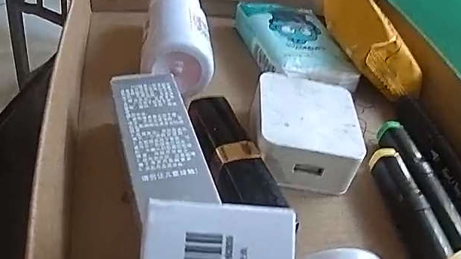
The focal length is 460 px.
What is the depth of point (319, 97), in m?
0.197
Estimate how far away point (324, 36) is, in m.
0.249
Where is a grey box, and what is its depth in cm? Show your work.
Position in the image: (163, 156)
Opposite edges: (124, 152), (194, 133)
Apparent size = sqrt((194 - 124)^2 + (152 - 133)^2) = 73 px
True size: about 2.6 cm
Distance from the camera = focal length * true size / apparent size = 460 * 2.6 / 73 = 16.4 cm
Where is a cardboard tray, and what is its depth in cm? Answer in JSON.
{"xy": [84, 238], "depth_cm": 16.3}
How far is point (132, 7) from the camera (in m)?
0.270
